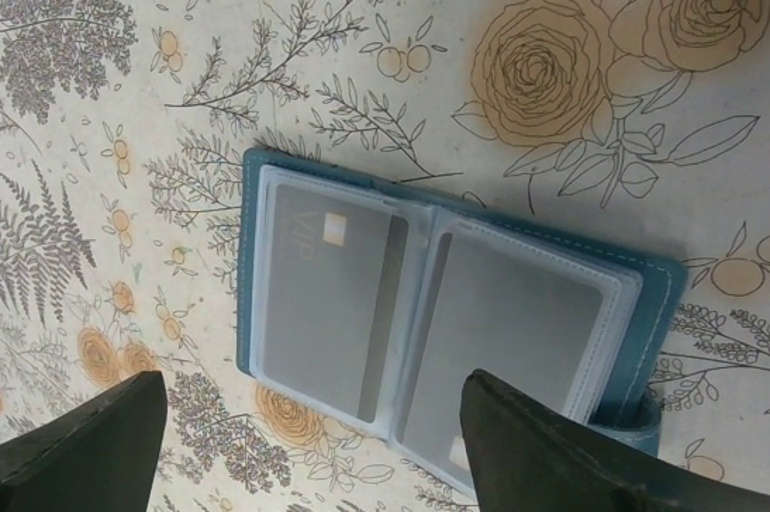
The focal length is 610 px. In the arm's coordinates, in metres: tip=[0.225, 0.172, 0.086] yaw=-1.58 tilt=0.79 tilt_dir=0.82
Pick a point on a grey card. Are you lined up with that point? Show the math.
Grey card: at (335, 238)
Where the gripper would land, going straight down: (441, 297)
Gap right in the picture: about -0.041 m
Gap up in the picture: about 0.015 m
Picture right, in the arm's axes = (cos(yaw), sin(yaw)) = (cos(-1.58), sin(-1.58)) = (-0.009, -1.000)
Picture up, in the arm's axes = (-sin(yaw), cos(yaw)) = (1.000, -0.009)
Move = gap right * picture right + gap up * picture up = -0.041 * (-0.009, -1.000) + 0.015 * (1.000, -0.009) = (0.015, 0.041) m
New position = tip + move = (0.225, 0.172) + (0.015, 0.041) = (0.240, 0.213) m
Length of the move = sqrt(0.015^2 + 0.041^2) = 0.044 m
Lined up (within 0.02 m)? 0.044 >= 0.02, so no
